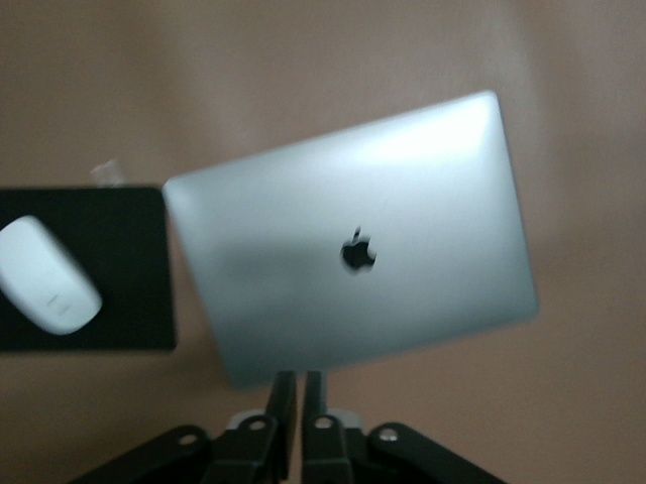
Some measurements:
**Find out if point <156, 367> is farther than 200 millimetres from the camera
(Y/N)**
Y

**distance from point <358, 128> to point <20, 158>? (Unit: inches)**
12.0 inches

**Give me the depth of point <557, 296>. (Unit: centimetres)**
36.6 centimetres

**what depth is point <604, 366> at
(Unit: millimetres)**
376 millimetres

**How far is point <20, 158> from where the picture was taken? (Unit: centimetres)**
35.1 centimetres

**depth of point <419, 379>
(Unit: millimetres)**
380 millimetres

